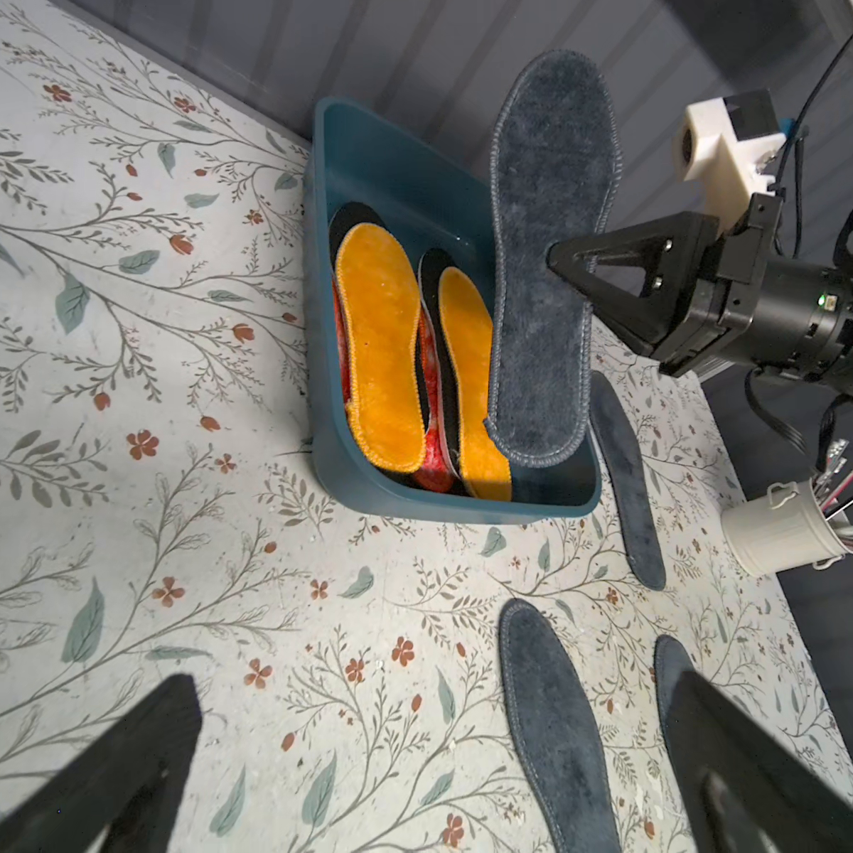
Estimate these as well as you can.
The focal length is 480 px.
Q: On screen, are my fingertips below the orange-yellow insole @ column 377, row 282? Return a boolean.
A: True.
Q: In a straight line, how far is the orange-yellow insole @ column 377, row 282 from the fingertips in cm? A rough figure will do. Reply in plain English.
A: Looks like 33 cm.
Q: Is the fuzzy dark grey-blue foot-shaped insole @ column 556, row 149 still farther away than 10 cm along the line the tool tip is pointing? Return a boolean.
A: True
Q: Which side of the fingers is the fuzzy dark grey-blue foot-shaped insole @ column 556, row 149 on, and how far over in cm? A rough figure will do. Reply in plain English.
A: Roughly 8 cm to the right for the fuzzy dark grey-blue foot-shaped insole @ column 556, row 149.
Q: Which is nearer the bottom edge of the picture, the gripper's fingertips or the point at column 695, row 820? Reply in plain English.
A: The point at column 695, row 820 is closer to the bottom edge than the gripper's fingertips.
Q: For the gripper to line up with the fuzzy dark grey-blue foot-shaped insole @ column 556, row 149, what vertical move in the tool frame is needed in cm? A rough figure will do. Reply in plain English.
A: 10 cm up relative to the gripper axis.
